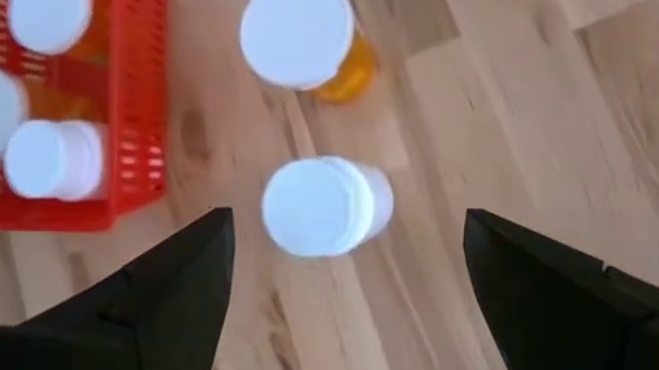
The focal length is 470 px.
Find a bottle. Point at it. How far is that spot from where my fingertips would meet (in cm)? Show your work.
Where the fingertips would meet: pixel (356, 226), depth: about 10.9 cm
Bottle: pixel (327, 200), depth: about 16.7 cm
Ahead = object depth - fingertip depth = 16.7 - 10.9 = 5.8 cm
Right of the fingertips: about -0.5 cm
Down from the fingertips: about 0.0 cm
Total distance = sqrt(ahead^2 + right^2 + down^2) = sqrt(5.8^2 + (-0.5)^2 + 0.0^2) = 5.8 cm
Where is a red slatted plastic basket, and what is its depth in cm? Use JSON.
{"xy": [125, 85], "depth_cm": 22.8}
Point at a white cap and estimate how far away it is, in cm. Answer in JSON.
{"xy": [298, 16], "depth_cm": 18.1}
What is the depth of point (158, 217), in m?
0.27
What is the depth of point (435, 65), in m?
0.23
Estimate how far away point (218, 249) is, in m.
0.09
